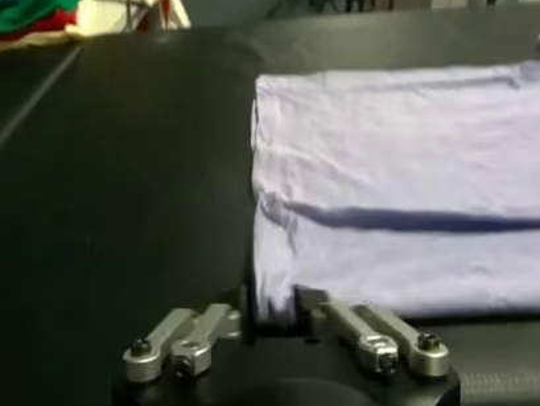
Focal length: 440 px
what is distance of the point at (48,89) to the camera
The camera is 50.8 centimeters from the point at (48,89).
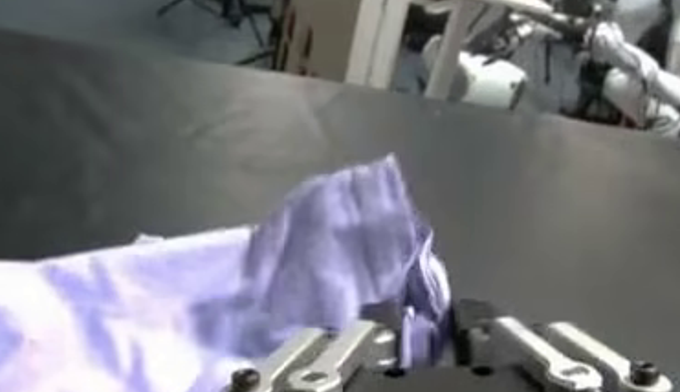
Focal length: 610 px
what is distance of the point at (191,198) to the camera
The camera is 39.8 centimeters from the point at (191,198).
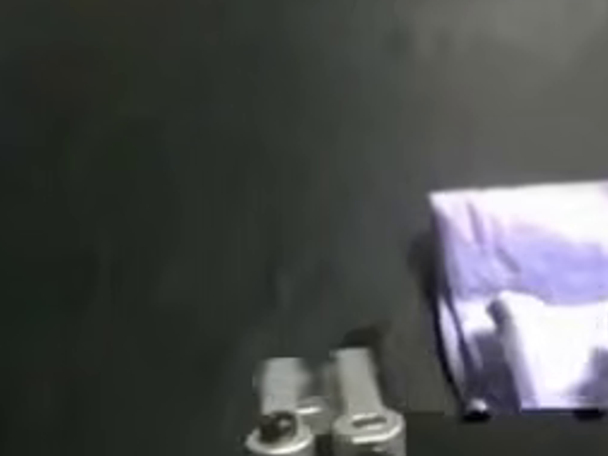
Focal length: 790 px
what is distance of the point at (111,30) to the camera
The camera is 41.3 centimeters from the point at (111,30).
